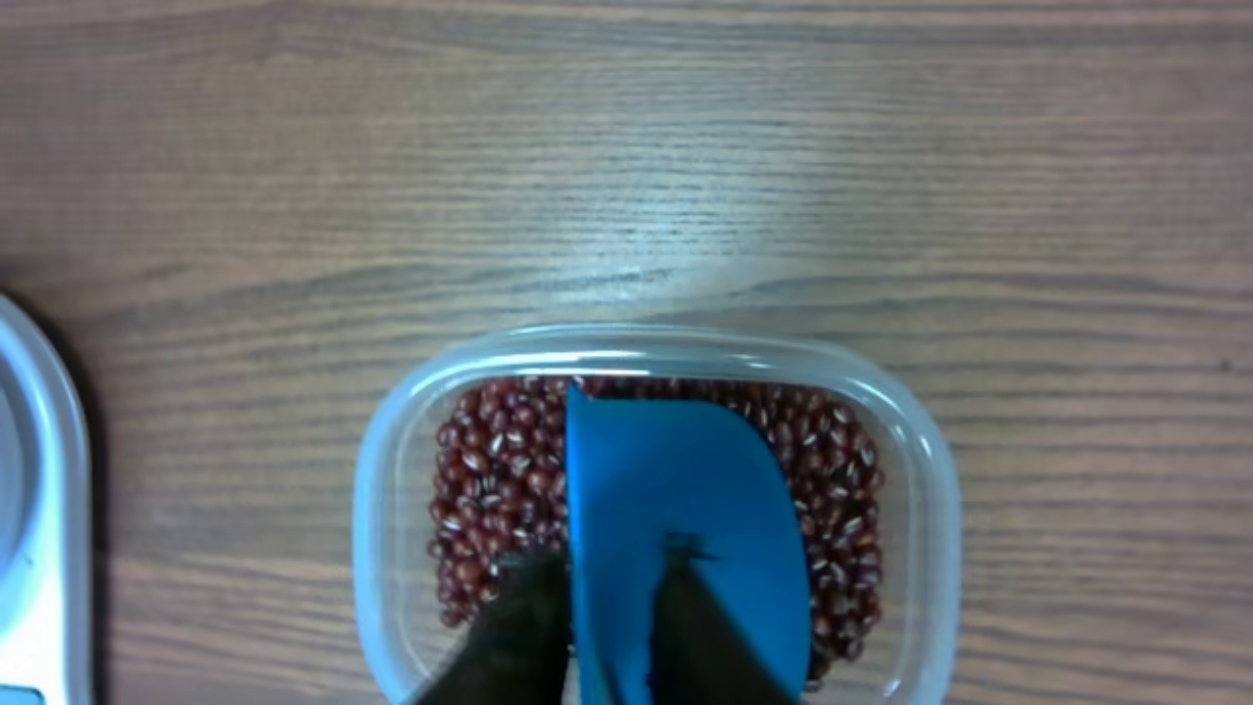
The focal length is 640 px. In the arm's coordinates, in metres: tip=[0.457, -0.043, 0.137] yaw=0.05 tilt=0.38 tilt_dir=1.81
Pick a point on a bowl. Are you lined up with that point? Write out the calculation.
Bowl: at (911, 531)
Spot straight below the gripper: (651, 422)
Error right in the image ≈ 0.070 m
Error up in the image ≈ -0.017 m
Image right, in the arm's axes = (cos(yaw), sin(yaw)) = (cos(0.05), sin(0.05)) = (0.999, 0.050)
Image up, in the arm's axes = (-sin(yaw), cos(yaw)) = (-0.050, 0.999)
Move = error right × image right + error up × image up = 0.070 × (0.999, 0.050) + (-0.017) × (-0.050, 0.999) = (0.071, -0.013) m
New position = tip + move = (0.457, -0.043) + (0.071, -0.013) = (0.528, -0.056) m
Length of the move = √(0.071² + (-0.013)²) = 0.072 m
Lined up (within 0.02 m)? 0.072 ≥ 0.02, so no
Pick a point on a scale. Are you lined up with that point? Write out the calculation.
Scale: at (46, 459)
Spot straight below the gripper: (651, 422)
Error right in the image ≈ -0.227 m
Error up in the image ≈ -0.017 m
Image right, in the arm's axes = (cos(yaw), sin(yaw)) = (cos(0.05), sin(0.05)) = (0.999, 0.050)
Image up, in the arm's axes = (-sin(yaw), cos(yaw)) = (-0.050, 0.999)
Move = error right × image right + error up × image up = -0.227 × (0.999, 0.050) + (-0.017) × (-0.050, 0.999) = (-0.226, -0.028) m
New position = tip + move = (0.457, -0.043) + (-0.226, -0.028) = (0.231, -0.071) m
Length of the move = √((-0.226)² + (-0.028)²) = 0.228 m
Lined up (within 0.02 m)? 0.228 ≥ 0.02, so no
